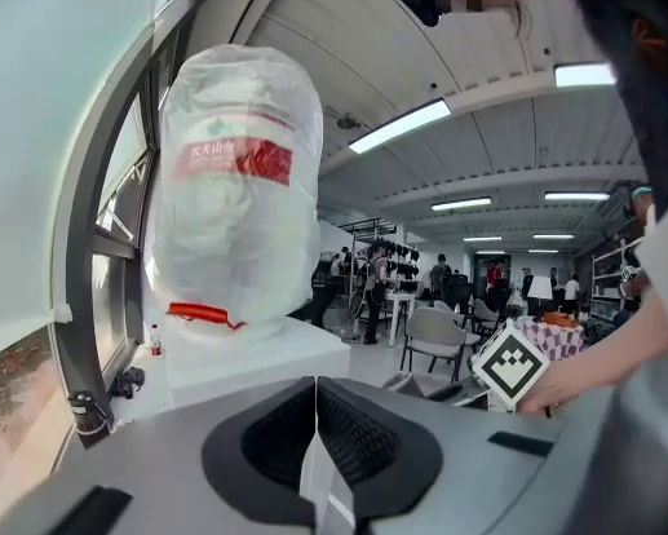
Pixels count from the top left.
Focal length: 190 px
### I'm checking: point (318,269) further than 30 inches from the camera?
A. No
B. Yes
B

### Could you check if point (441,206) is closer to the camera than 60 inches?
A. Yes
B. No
B

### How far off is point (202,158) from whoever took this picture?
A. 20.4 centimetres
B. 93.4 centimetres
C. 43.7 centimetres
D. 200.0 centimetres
A

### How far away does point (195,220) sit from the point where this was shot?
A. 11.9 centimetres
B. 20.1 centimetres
B

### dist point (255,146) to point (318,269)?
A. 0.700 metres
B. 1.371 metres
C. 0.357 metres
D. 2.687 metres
B

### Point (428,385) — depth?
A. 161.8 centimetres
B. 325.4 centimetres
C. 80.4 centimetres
A

